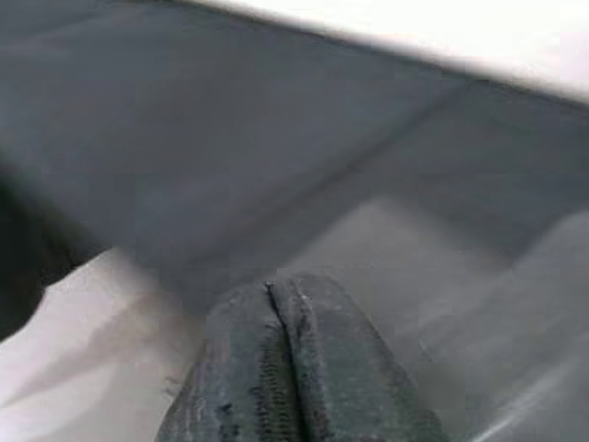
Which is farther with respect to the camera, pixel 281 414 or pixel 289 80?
pixel 289 80

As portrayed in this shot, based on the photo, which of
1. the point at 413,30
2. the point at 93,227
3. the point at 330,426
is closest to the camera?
the point at 330,426

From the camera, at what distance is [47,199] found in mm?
218

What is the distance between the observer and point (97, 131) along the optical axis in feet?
0.824

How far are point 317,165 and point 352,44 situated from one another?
102mm

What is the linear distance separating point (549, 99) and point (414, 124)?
5.9 centimetres

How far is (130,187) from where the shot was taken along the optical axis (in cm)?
22.3

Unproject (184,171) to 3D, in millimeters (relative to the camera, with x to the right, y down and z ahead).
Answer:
(-42, -19, 229)

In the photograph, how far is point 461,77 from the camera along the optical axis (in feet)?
0.902

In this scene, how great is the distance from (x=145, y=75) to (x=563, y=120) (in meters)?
0.183

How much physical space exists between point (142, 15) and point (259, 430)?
1.043 ft

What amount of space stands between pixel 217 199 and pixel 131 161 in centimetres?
4.5

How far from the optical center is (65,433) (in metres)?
0.898

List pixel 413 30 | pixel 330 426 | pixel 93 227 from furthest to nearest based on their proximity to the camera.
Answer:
pixel 413 30
pixel 93 227
pixel 330 426

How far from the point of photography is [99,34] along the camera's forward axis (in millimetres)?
320

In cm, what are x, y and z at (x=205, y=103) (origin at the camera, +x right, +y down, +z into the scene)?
(-4.0, -5.2, 26.4)

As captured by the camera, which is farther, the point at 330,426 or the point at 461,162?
the point at 461,162

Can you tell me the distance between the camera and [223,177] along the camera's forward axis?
0.737 feet

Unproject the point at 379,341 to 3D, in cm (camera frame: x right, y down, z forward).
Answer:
(1.1, 1.5, 7.8)

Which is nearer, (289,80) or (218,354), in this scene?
(218,354)

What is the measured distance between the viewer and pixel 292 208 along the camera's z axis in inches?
8.20

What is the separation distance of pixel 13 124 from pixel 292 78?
0.414 feet

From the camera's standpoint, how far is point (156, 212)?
0.691ft
